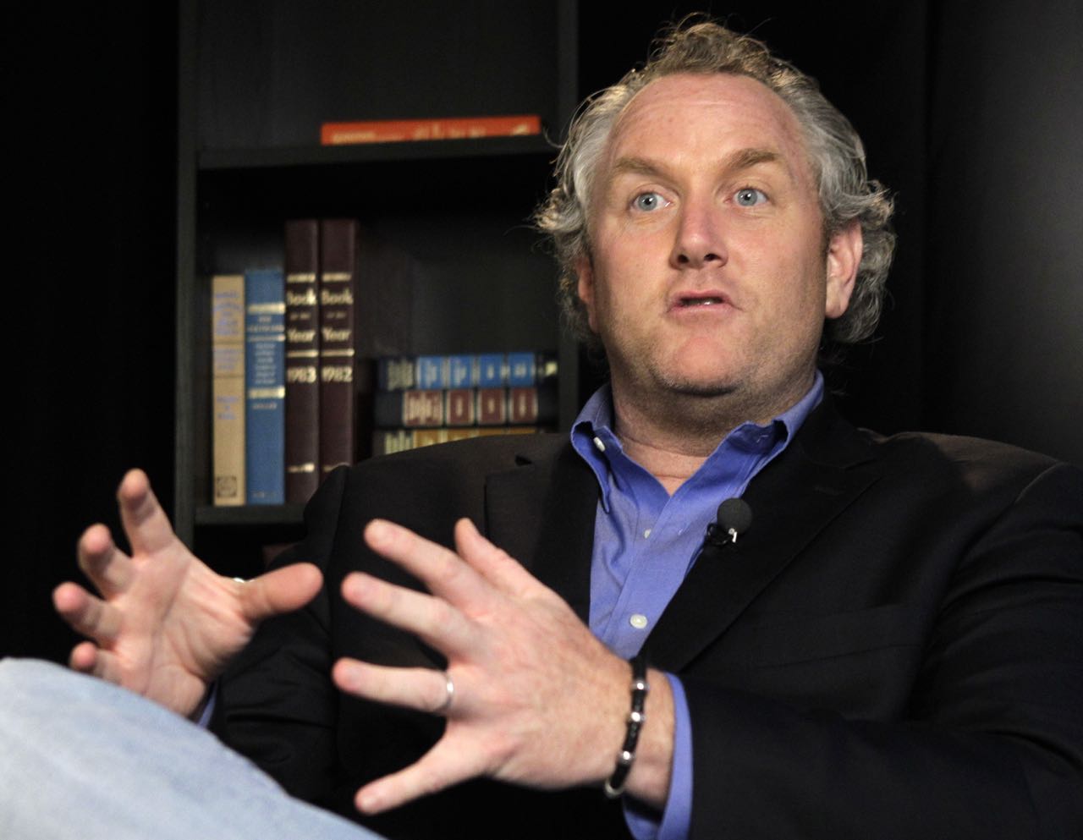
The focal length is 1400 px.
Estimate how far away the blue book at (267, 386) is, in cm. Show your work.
Opposite edges: (264, 269), (267, 505)
Actual size ≈ 37.3 cm
Apparent size = √((267 − 264)² + (505 − 269)²) = 236 px
Distance = focal length × actual size ÷ apparent size = 1400 × 37.3 ÷ 236 = 221.3 cm
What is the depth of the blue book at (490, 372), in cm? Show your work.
Opposite edges: (492, 353), (492, 387)
Actual size ≈ 5.4 cm
Apparent size = 387 − 353 = 34 px
Distance = focal length × actual size ÷ apparent size = 1400 × 5.4 ÷ 34 = 222.4 cm
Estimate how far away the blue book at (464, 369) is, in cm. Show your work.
Opposite edges: (462, 354), (462, 388)
Actual size ≈ 5.4 cm
Apparent size = 388 − 354 = 34 px
Distance = focal length × actual size ÷ apparent size = 1400 × 5.4 ÷ 34 = 222.4 cm
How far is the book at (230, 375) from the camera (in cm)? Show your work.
Opposite edges: (229, 275), (227, 507)
Actual size ≈ 36.8 cm
Apparent size = √((229 − 227)² + (507 − 275)²) = 232 px
Distance = focal length × actual size ÷ apparent size = 1400 × 36.8 ÷ 232 = 222.1 cm
